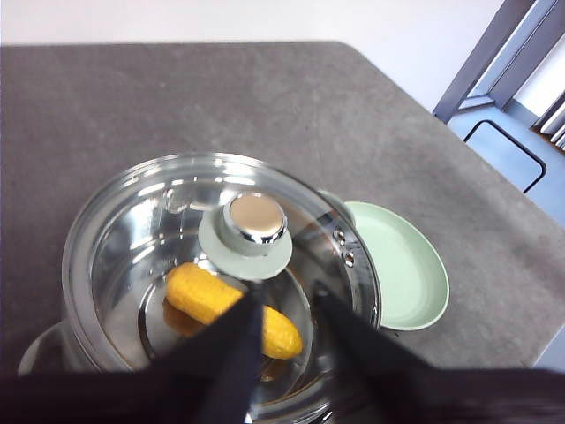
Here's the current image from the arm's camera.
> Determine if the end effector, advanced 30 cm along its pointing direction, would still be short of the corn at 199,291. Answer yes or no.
No.
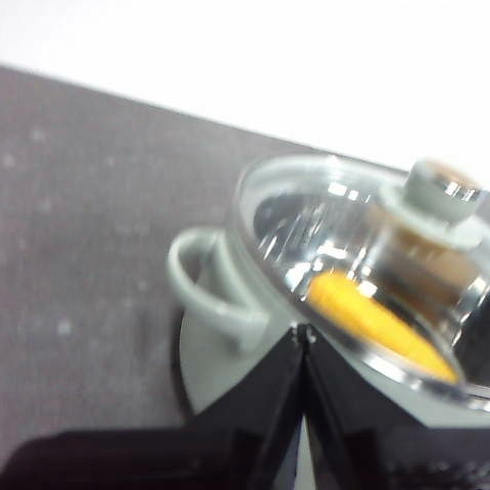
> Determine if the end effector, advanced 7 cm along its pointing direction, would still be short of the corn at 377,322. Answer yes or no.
Yes.
